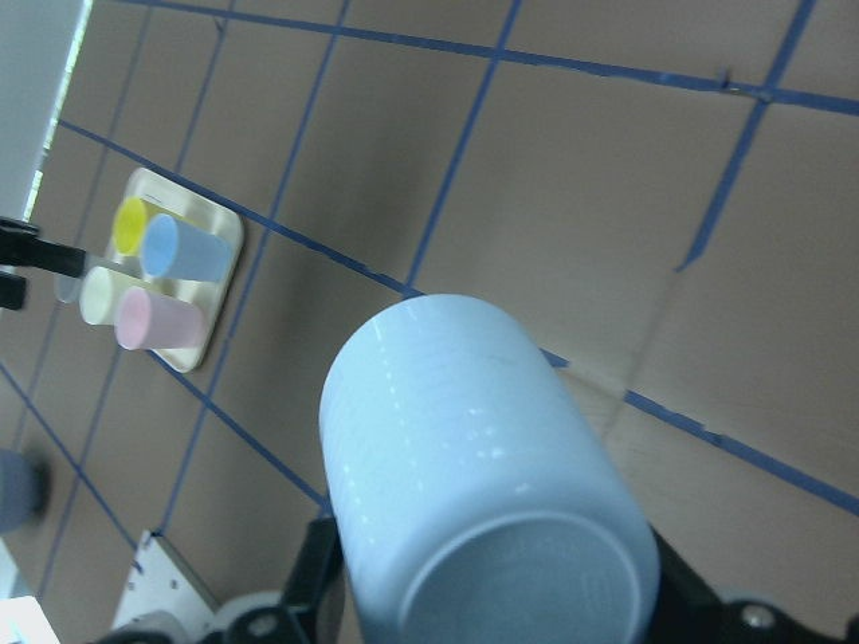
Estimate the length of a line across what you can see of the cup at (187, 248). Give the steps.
Actual size ≈ 6.6 cm
Opposite edges: (178, 278), (194, 226)
Apparent size = √((194 − 178)² + (278 − 226)²) = 54 px
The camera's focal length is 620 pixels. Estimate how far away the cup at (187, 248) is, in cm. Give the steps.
Depth = focal length × actual size ÷ apparent size = 620 × 6.6 ÷ 54 = 75.8 cm
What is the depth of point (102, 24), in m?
1.122
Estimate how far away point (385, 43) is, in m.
0.679
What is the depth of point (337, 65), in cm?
72.4
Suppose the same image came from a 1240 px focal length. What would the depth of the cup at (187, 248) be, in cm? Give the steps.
Depth = focal length × actual size ÷ apparent size = 1240 × 6.6 ÷ 54 = 151.6 cm
